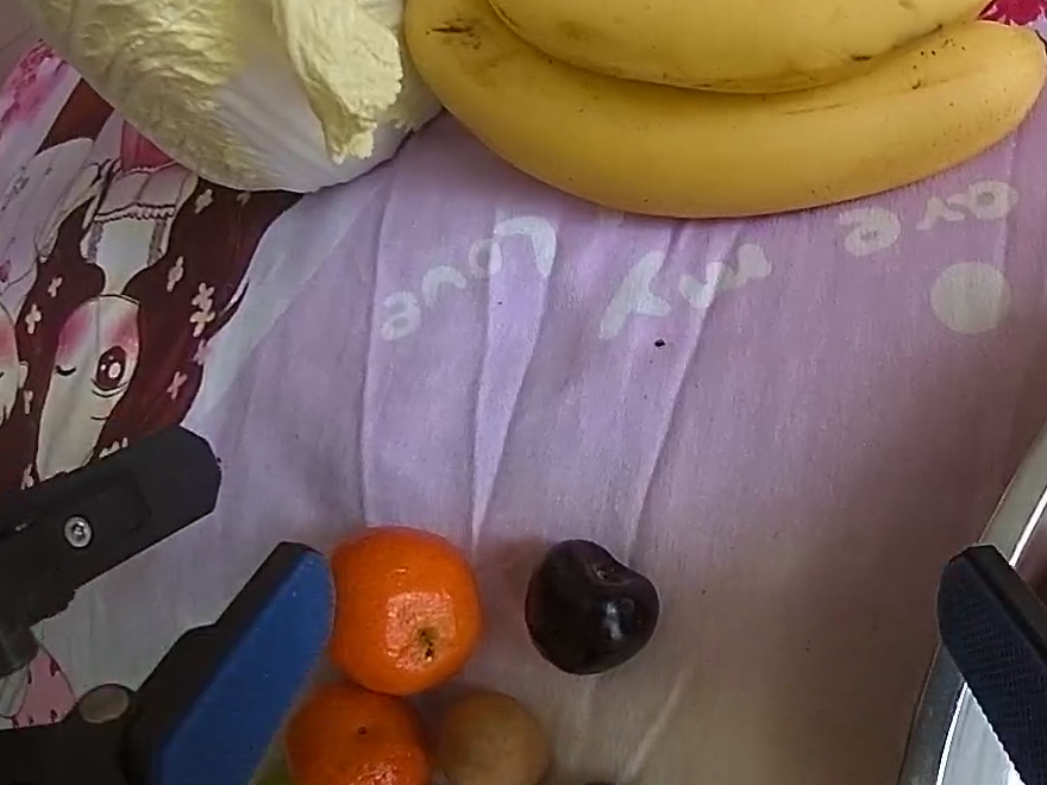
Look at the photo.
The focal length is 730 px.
If x runs from the photo's left edge rightward, is the tangerine at (x=408, y=620)'s x minus the dark cherry at (x=593, y=609)'s x negative? yes
Compared with the tangerine at (x=408, y=620), which side edge of the frame is the dark cherry at (x=593, y=609) closer to, right or left? right
